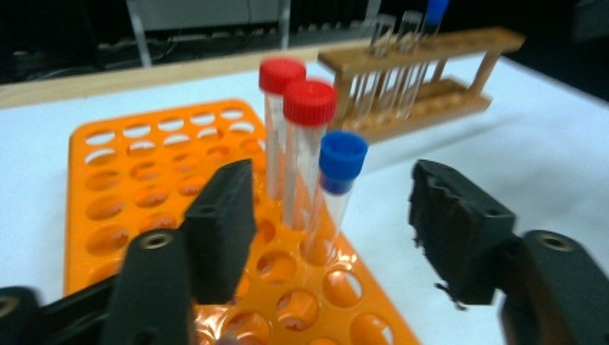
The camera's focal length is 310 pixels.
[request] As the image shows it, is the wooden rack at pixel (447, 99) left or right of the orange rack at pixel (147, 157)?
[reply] right
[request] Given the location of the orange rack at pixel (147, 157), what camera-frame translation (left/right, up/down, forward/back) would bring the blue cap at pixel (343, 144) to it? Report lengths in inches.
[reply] left 4.4 in, down 0.0 in, forward 3.3 in
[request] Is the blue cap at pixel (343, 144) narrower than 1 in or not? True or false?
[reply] true
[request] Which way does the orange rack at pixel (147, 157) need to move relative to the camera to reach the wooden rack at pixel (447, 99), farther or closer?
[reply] farther
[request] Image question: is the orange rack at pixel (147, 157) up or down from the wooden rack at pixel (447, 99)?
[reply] down
